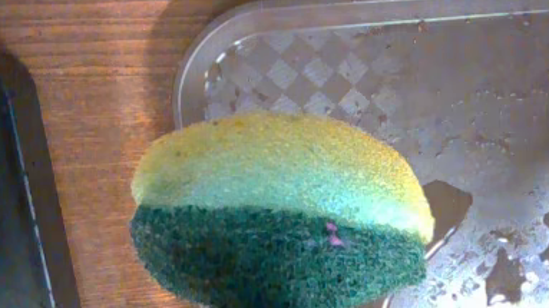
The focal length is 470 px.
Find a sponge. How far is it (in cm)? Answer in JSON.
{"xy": [283, 224], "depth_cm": 7.4}
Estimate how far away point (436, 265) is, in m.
0.27
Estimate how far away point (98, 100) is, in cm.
23.2
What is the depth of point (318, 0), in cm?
21.8
